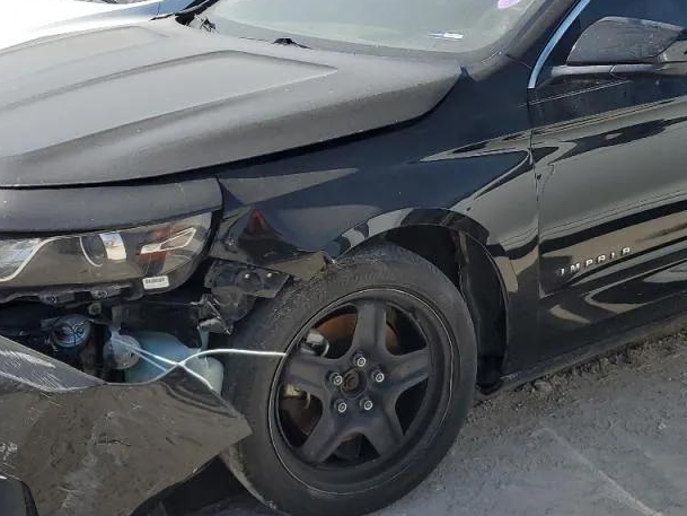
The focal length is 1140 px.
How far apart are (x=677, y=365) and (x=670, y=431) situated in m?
0.54

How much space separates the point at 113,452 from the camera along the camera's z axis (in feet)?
8.37

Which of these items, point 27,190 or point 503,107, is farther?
point 503,107

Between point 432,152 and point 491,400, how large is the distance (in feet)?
3.89

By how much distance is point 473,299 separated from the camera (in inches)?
128

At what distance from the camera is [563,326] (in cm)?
338

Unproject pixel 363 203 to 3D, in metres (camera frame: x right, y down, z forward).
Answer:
(0.05, -0.14, 2.85)

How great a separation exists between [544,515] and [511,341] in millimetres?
493

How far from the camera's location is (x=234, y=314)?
107 inches

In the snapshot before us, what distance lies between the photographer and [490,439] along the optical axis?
3609 mm

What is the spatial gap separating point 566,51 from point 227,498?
5.23 ft

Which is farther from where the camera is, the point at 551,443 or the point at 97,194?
the point at 551,443

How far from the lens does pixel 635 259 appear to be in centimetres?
349

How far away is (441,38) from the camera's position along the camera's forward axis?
339cm

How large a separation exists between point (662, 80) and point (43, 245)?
76.0 inches

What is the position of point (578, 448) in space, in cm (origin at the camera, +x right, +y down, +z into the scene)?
(73, 60, 356)

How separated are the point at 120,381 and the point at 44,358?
22cm

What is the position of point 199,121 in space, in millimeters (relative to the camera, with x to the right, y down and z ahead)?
(-363, -343, 2863)

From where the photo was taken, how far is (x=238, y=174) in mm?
2746

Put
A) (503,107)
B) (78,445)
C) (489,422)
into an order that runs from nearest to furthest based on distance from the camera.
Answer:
(78,445)
(503,107)
(489,422)

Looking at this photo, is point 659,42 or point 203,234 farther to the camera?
point 659,42

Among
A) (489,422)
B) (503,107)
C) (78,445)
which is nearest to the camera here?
(78,445)

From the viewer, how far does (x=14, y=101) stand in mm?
3170
